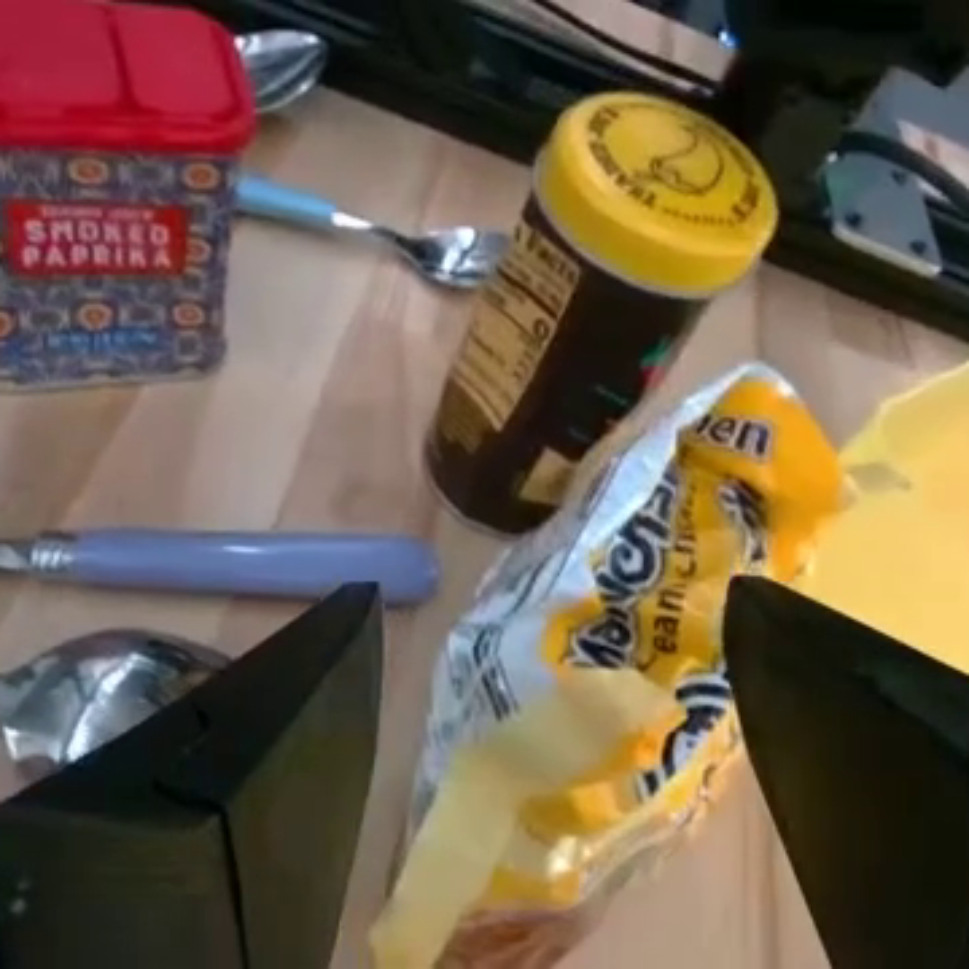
1. With x growing to the right, is centre_x minus the yellow lid's x greater than zero? Format: JSON
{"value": "no"}
2. Hit the yellow lid sideways toward the farthest side edge of the frame. Which way is that, right or left? Format: JSON
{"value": "left"}
